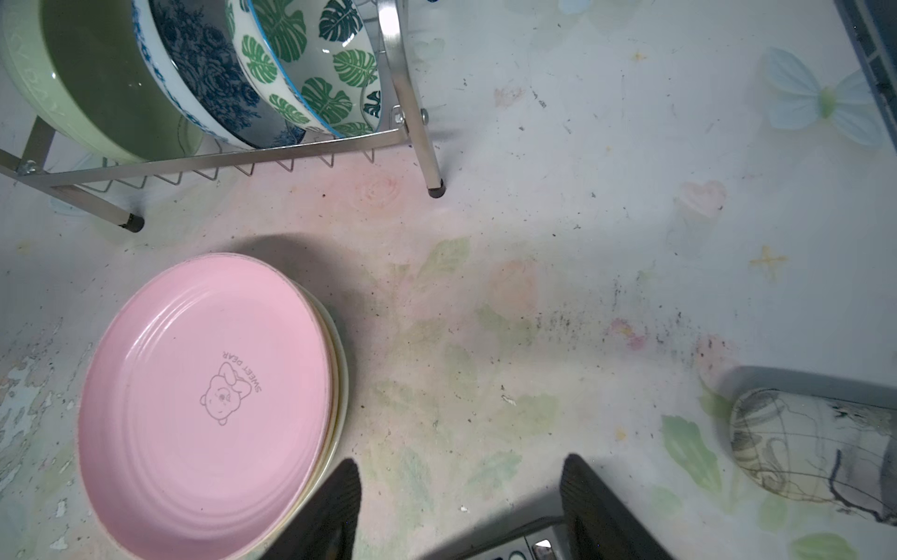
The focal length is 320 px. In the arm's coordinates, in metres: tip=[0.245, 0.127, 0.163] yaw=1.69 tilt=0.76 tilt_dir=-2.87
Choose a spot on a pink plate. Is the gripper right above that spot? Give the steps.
Pink plate: pixel (203, 416)
Spot straight below the gripper: (482, 423)
Gap right in the image ≈ -0.217 m
Gap up in the image ≈ 0.006 m
Image right, in the arm's axes = (cos(yaw), sin(yaw)) = (cos(1.69), sin(1.69)) = (-0.119, 0.993)
Image up, in the arm's axes = (-sin(yaw), cos(yaw)) = (-0.993, -0.119)
Move = gap right * image right + gap up * image up = -0.217 * (-0.119, 0.993) + 0.006 * (-0.993, -0.119) = (0.020, -0.216) m
Target = tip + move = (0.245, 0.127) + (0.020, -0.216) = (0.265, -0.089) m
Distance to move = sqrt(0.020^2 + (-0.216)^2) = 0.217 m
Lined up (within 0.02 m)? 0.217 >= 0.02, so no
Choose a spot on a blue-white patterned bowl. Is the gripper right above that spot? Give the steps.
Blue-white patterned bowl: pixel (191, 26)
Spot straight below the gripper: (482, 423)
Gap right in the image ≈ -0.193 m
Gap up in the image ≈ 0.260 m
Image right, in the arm's axes = (cos(yaw), sin(yaw)) = (cos(1.69), sin(1.69)) = (-0.119, 0.993)
Image up, in the arm's axes = (-sin(yaw), cos(yaw)) = (-0.993, -0.119)
Move = gap right * image right + gap up * image up = -0.193 * (-0.119, 0.993) + 0.260 * (-0.993, -0.119) = (-0.235, -0.223) m
Target = tip + move = (0.245, 0.127) + (-0.235, -0.223) = (0.010, -0.096) m
Distance to move = sqrt((-0.235)^2 + (-0.223)^2) = 0.324 m
Lined up (within 0.02 m)? 0.324 >= 0.02, so no
